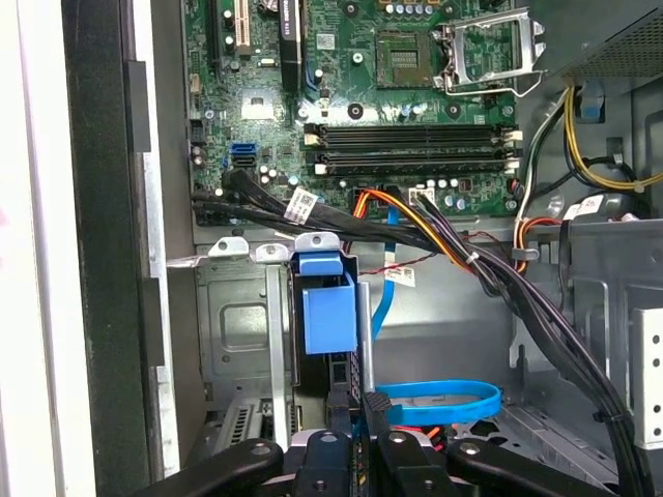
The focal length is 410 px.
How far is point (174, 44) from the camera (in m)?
0.265
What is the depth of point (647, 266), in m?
0.207
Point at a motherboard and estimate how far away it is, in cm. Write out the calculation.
Pixel: (316, 95)
Edges: (189, 108), (515, 108)
Size in pixels = 515 - 189 = 326 px
Actual size ≈ 24.3 cm
Distance = focal length × actual size / size in pixels = 410 × 24.3 / 326 = 30.6 cm
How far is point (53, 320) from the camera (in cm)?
30.4
